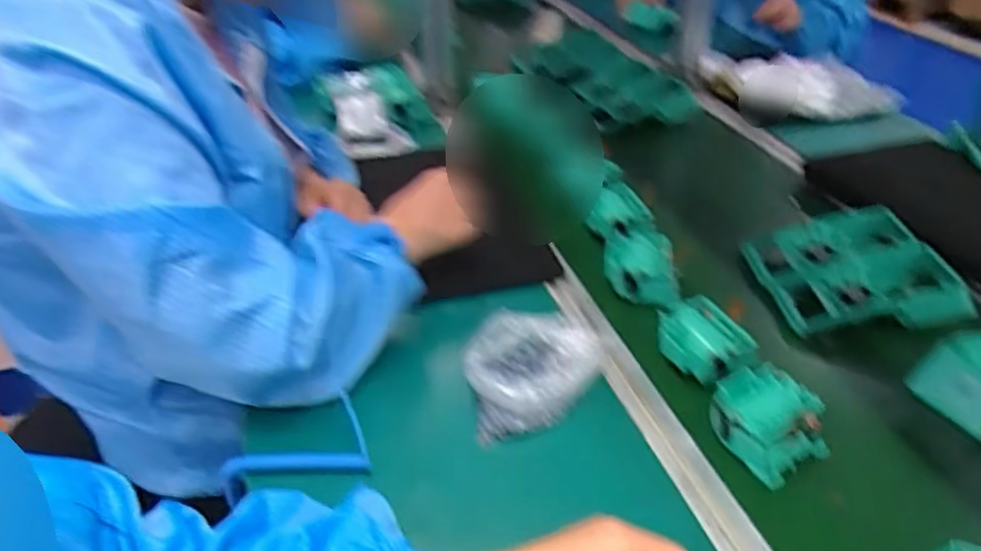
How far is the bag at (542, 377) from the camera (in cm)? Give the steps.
Endpoints: (462, 363), (605, 363)
True size ≈ 12.4 cm
Apparent size = 605 − 462 = 143 px
Focal length ≈ 670 px
Depth = focal length × true size / apparent size = 670 × 12.4 / 143 = 58.1 cm
